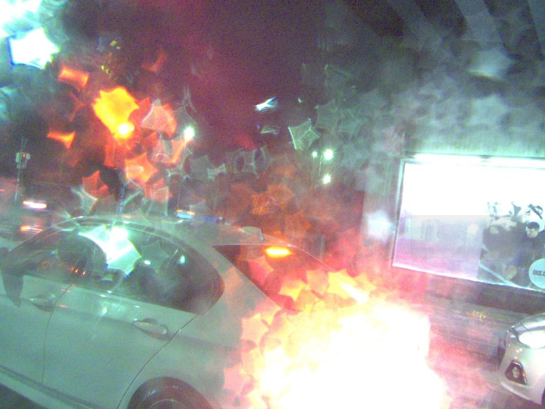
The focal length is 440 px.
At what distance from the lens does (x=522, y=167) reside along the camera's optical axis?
9671mm

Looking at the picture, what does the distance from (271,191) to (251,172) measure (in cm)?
3989

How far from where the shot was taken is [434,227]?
34.1 feet

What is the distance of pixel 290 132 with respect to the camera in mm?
37212

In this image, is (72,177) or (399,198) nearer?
(399,198)

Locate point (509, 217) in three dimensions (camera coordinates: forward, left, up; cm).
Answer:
(969, -518, -27)

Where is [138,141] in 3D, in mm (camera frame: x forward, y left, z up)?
(12332, 3743, 1694)

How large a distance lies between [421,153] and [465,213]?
165cm

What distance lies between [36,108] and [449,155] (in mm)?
56872

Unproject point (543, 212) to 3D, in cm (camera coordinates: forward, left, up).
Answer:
(942, -575, -16)

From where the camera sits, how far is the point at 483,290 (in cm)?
989

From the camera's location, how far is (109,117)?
6405 cm

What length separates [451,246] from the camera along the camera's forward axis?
402 inches

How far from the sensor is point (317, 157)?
37731mm

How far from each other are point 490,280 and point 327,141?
2711 centimetres

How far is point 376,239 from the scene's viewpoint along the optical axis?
1119 centimetres

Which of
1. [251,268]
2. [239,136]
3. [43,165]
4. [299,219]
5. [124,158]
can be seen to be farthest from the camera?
[43,165]

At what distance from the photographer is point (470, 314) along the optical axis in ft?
28.5

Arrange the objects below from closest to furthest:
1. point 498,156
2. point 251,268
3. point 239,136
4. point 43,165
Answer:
1. point 251,268
2. point 498,156
3. point 239,136
4. point 43,165

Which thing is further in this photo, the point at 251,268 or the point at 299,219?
the point at 299,219

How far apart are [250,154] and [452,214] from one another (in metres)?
19.3

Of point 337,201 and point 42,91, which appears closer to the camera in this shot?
point 337,201

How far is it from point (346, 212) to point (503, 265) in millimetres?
6515
